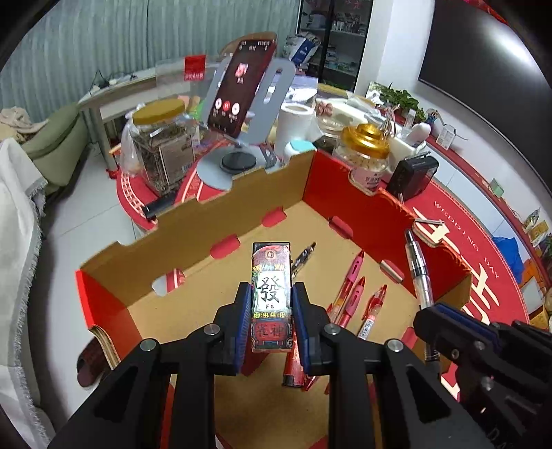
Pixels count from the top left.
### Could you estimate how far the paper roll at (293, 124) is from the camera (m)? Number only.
0.33

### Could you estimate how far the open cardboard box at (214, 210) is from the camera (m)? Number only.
0.20

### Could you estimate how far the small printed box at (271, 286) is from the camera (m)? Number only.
0.12

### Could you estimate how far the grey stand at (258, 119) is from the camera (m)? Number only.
0.25

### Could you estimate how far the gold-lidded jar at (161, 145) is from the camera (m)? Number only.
0.32

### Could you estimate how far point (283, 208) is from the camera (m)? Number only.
0.29

